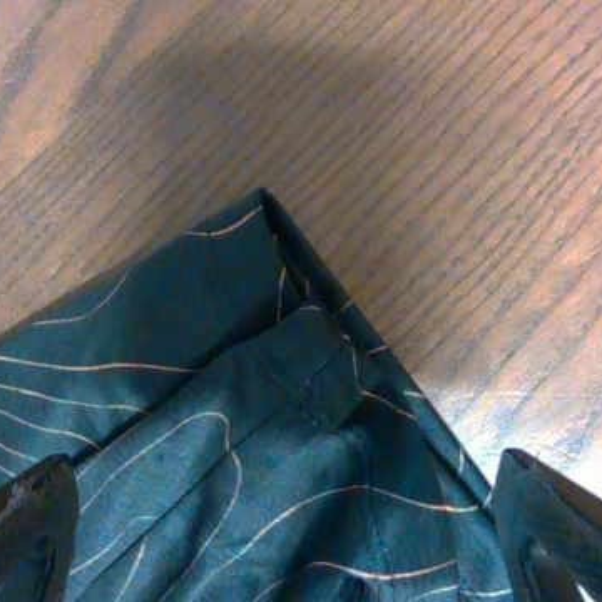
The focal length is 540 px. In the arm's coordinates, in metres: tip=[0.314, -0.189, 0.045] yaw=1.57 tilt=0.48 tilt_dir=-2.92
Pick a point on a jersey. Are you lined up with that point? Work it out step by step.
Jersey: pixel (271, 385)
Where the gripper would land: (300, 443)
Gap right in the picture ≈ -0.008 m
Gap up in the picture ≈ 0.014 m
Picture right, in the arm's axes = (cos(yaw), sin(yaw)) = (cos(1.57), sin(1.57)) = (0.001, 1.000)
Picture up, in the arm's axes = (-sin(yaw), cos(yaw)) = (-1.000, 0.001)
Move = gap right × picture right + gap up × picture up = -0.008 × (0.001, 1.000) + 0.014 × (-1.000, 0.001) = (-0.014, -0.008) m
Goal = tip + move = (0.314, -0.189) + (-0.014, -0.008) = (0.300, -0.197) m
Distance to move = √((-0.014)² + (-0.008)²) = 0.016 m
Lined up (within 0.02 m)? 0.016 < 0.02, so yes
